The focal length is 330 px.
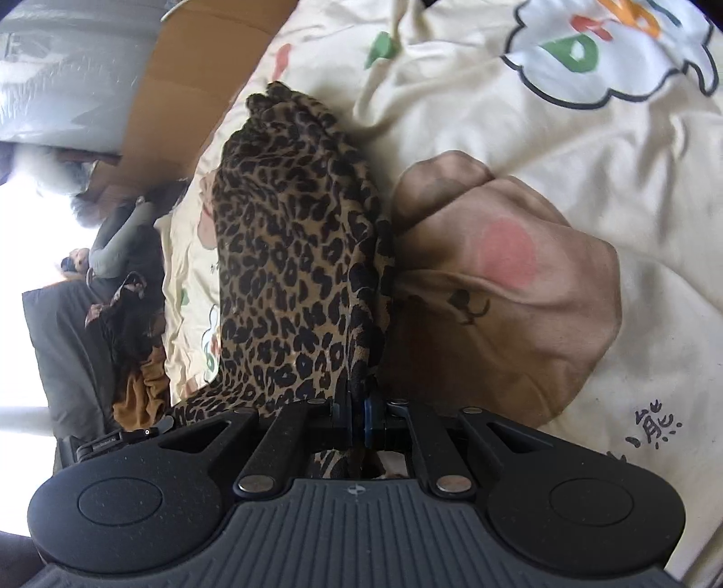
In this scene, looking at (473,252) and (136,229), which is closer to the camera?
(473,252)

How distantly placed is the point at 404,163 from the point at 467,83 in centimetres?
7.3

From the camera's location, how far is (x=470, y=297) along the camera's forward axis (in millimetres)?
174

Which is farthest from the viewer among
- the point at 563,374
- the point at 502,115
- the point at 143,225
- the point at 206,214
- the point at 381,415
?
the point at 143,225

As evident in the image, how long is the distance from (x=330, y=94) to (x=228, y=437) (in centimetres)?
33.7

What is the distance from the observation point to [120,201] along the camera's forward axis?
0.835m

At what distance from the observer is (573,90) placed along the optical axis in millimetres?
125

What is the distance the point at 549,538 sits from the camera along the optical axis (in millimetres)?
39

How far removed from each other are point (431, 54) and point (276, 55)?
13.43 inches

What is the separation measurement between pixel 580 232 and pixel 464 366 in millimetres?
93

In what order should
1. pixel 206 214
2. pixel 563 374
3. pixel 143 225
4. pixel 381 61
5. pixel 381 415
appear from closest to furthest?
pixel 381 415 → pixel 563 374 → pixel 381 61 → pixel 206 214 → pixel 143 225

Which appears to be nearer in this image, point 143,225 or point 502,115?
point 502,115

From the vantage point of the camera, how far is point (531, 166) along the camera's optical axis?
15.1 cm

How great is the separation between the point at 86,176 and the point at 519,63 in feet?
3.423

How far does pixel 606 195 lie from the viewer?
0.399 feet

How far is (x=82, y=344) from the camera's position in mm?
729

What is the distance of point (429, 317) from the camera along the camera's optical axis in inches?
7.58

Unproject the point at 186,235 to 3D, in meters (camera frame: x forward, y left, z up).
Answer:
(0.638, 0.361, 0.153)

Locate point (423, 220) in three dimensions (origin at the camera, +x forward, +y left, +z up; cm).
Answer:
(20.1, -4.1, 5.3)

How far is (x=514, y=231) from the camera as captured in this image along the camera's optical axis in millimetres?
153

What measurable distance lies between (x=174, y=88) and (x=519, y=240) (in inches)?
29.03

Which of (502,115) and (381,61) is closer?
(502,115)

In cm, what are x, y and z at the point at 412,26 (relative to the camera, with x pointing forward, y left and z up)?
(20.1, -4.5, 22.9)
